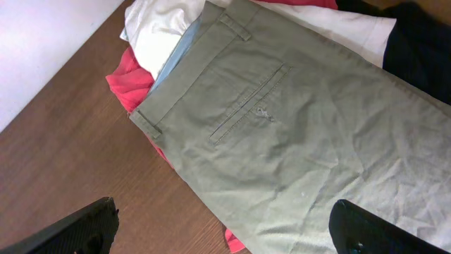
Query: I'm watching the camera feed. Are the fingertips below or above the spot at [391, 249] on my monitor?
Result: above
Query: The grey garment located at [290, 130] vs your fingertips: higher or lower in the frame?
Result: higher
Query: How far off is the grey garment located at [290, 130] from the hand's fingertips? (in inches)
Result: 7.5 in
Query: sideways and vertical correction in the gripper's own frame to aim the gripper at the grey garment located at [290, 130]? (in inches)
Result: right by 3.0 in, down by 1.7 in
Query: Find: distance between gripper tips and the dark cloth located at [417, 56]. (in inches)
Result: 12.3 in
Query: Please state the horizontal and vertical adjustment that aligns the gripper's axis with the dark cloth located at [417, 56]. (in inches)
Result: right by 9.0 in, up by 1.4 in
